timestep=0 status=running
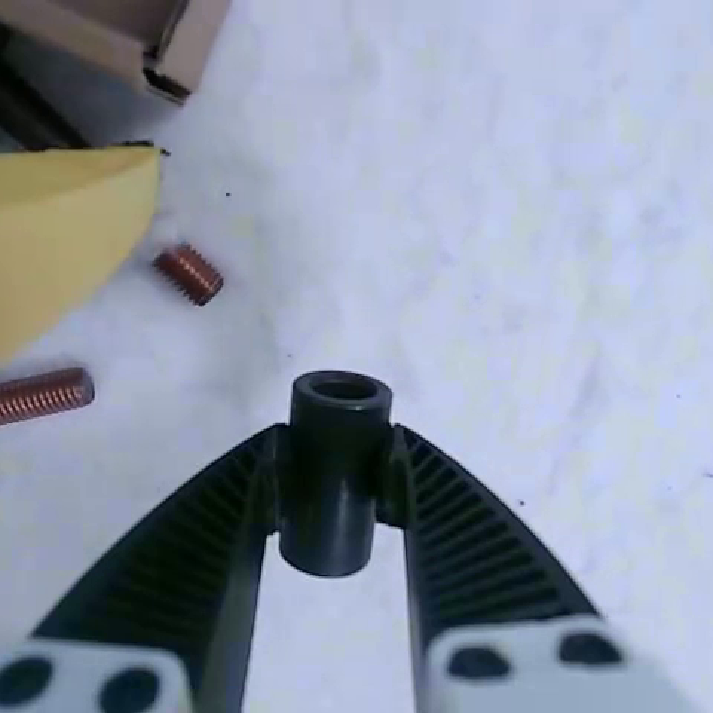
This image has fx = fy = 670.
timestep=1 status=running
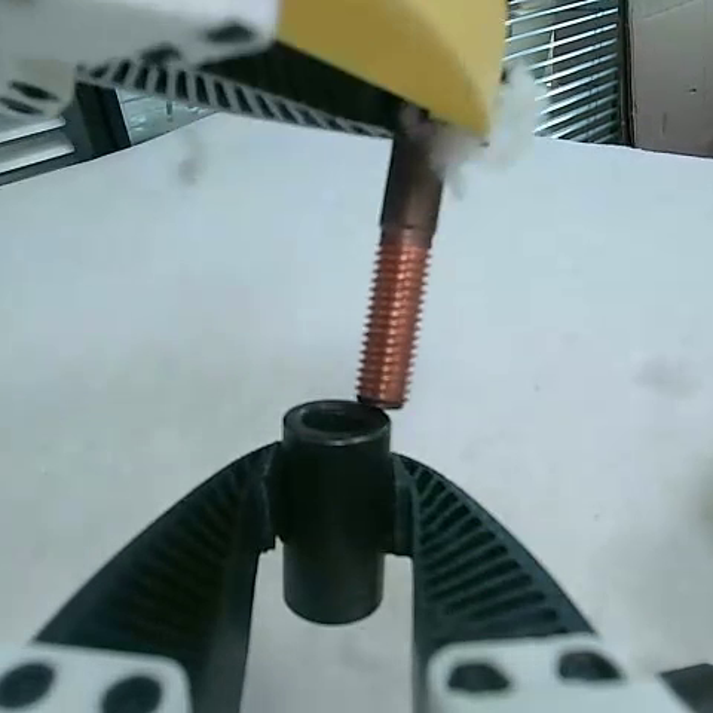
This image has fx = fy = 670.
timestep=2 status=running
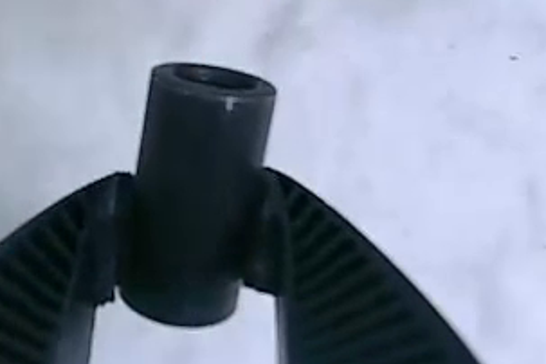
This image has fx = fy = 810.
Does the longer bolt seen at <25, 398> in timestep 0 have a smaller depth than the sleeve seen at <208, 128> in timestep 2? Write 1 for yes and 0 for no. 0
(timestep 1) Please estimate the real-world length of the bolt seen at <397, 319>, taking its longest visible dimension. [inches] Approx. 1.8 inches.
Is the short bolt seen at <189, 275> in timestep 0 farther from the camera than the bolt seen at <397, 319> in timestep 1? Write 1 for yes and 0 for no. 1
